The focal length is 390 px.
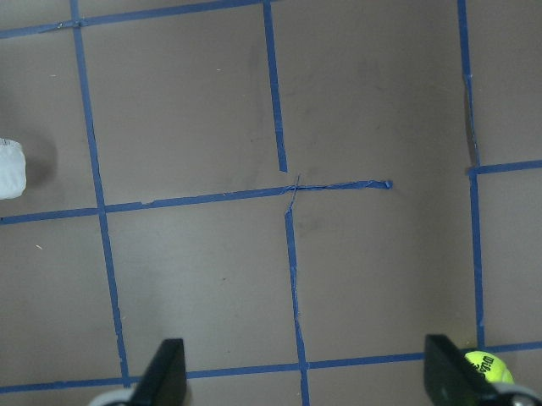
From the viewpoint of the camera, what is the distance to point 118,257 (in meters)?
0.526

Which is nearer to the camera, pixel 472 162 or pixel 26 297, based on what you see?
pixel 472 162

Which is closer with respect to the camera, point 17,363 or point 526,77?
point 526,77

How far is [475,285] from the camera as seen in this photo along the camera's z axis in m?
0.512

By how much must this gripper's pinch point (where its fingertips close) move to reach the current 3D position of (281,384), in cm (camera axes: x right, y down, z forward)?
(0.1, 18.9, 37.6)

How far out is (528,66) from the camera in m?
0.479

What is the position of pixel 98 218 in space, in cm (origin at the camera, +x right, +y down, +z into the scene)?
(-23.0, 1.9, 52.1)

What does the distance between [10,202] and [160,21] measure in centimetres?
31.0

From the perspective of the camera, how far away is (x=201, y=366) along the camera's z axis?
0.538 meters

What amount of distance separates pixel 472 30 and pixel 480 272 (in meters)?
0.304

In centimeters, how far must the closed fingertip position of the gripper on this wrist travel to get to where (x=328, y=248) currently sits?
35.9

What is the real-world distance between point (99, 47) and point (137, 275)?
0.979 feet

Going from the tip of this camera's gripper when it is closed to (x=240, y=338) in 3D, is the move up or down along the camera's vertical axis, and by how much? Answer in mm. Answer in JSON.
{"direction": "down", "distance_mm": 124}

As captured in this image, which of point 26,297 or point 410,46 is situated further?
point 26,297

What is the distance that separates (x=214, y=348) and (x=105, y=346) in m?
0.151

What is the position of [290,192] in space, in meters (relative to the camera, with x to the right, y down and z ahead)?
(0.024, -0.015, 0.509)

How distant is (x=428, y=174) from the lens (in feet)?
1.638

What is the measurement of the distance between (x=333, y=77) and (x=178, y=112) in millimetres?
201

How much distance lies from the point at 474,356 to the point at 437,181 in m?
0.225

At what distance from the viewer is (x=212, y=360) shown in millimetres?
537

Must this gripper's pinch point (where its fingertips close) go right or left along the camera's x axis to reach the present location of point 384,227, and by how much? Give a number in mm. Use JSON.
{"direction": "right", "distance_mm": 133}

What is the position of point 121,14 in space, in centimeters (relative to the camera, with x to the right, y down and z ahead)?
(-18.9, -23.8, 49.2)

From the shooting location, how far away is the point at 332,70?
490 mm

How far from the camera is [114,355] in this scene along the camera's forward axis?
0.541 meters

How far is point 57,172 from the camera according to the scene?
517 millimetres
